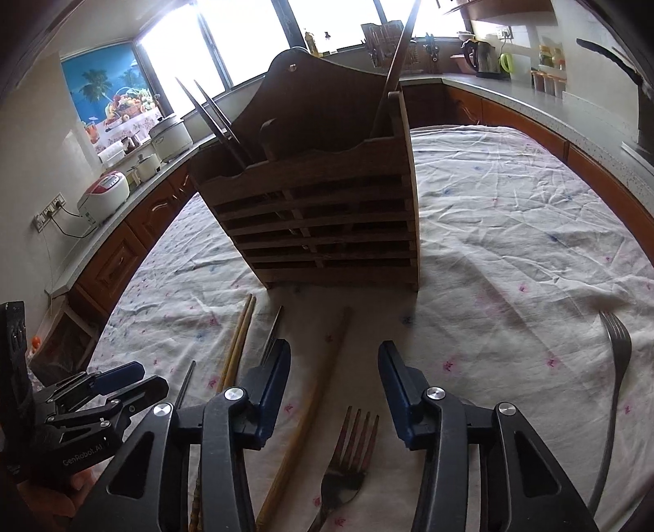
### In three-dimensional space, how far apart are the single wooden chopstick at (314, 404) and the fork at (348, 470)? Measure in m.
Best guess: 0.048 meters.

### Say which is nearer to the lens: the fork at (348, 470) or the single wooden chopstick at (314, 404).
The fork, by the look of it.

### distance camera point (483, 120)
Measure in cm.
I'd estimate 60.9 centimeters.

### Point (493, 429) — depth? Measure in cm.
I'd say 6.1 centimeters.

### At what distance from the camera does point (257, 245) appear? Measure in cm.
Depth: 19.0 centimeters.

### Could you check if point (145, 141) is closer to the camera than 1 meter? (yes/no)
no

